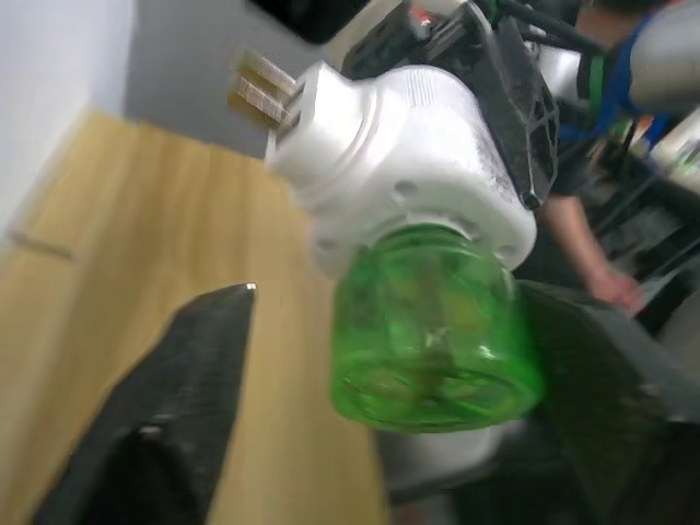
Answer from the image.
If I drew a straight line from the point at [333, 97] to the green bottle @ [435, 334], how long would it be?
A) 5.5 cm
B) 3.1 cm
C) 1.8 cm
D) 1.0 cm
A)
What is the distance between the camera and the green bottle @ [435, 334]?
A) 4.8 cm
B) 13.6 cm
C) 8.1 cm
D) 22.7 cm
C)
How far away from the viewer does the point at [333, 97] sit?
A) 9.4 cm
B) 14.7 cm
A)
